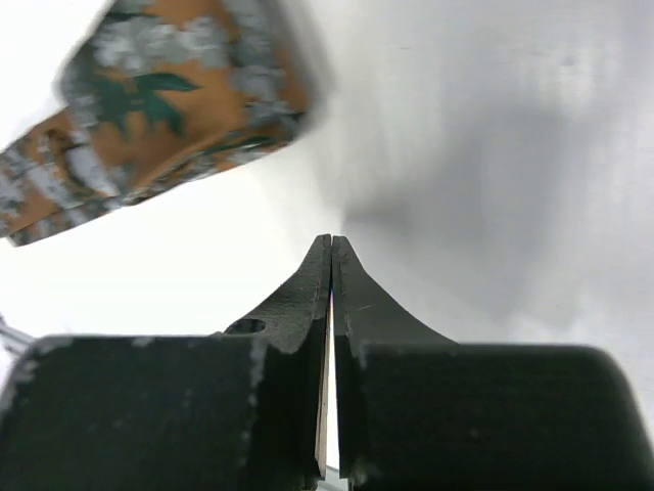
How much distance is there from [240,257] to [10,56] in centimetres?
24.2

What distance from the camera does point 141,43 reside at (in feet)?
0.414

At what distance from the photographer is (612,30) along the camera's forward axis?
10.3cm

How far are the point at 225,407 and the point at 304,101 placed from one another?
130 millimetres

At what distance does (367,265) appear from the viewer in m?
0.162

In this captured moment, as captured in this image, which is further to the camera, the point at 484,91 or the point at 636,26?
the point at 484,91

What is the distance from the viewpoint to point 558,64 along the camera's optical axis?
0.111m

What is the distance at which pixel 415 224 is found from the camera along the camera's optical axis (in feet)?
0.482

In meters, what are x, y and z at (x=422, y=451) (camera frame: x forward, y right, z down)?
(0.029, 0.006, 0.014)

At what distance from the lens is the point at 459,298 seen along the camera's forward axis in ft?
0.475

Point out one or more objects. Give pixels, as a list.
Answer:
- tie (174, 97)

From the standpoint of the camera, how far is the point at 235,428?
0.030m

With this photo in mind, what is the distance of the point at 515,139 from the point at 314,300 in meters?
0.082

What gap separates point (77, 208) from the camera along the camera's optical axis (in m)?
0.281

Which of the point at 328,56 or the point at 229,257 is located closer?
the point at 328,56

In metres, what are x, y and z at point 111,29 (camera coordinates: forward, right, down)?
(0.129, -0.073, -0.075)

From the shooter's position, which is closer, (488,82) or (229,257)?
(488,82)

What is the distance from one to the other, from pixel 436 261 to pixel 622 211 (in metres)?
0.058
